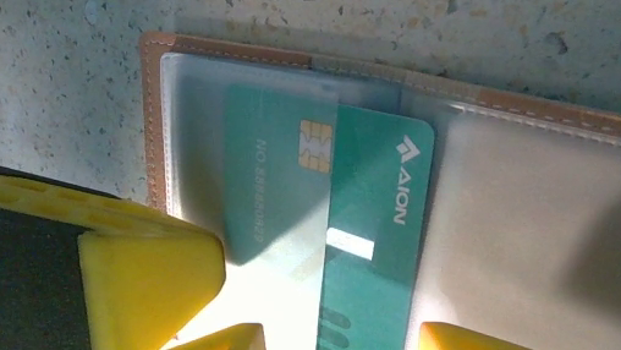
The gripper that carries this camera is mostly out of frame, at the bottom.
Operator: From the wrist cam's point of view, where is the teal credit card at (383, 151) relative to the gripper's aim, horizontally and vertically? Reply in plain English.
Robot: The in-plane displacement between the gripper axis and the teal credit card at (383, 151) amounts to 0.9 cm to the right and 3.0 cm up.
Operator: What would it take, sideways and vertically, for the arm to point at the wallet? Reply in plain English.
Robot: To point right at the wallet, I need to shift 4.3 cm to the right and 2.1 cm up.
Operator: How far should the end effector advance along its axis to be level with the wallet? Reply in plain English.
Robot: Measured along the approach axis, the fingertips are short of the wallet by 0.6 cm.
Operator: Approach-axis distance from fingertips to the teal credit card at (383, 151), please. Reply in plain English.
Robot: The gripper's remaining advance to be level with the teal credit card at (383, 151) is 2.7 cm.
